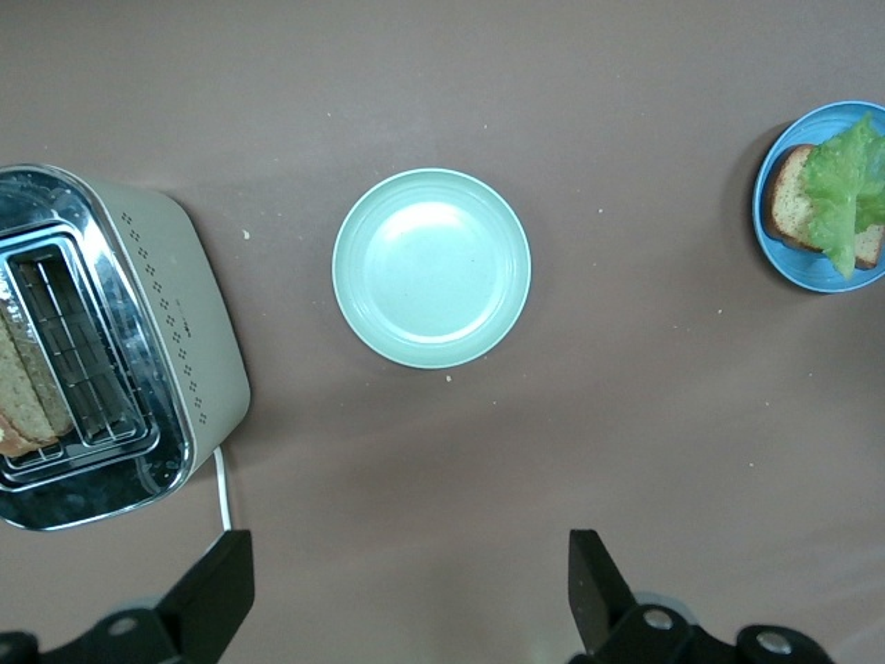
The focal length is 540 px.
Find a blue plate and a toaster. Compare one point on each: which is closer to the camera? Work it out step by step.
Blue plate: pixel (432, 262), depth: about 54.9 cm
Toaster: pixel (112, 298), depth: about 35.9 cm
Depths: 35.9 < 54.9
Closer: toaster
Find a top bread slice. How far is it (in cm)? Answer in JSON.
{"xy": [788, 206], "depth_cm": 56.0}
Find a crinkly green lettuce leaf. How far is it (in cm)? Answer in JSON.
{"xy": [844, 173], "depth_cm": 53.7}
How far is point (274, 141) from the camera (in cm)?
52.3
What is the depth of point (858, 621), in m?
0.677
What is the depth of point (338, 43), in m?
0.514
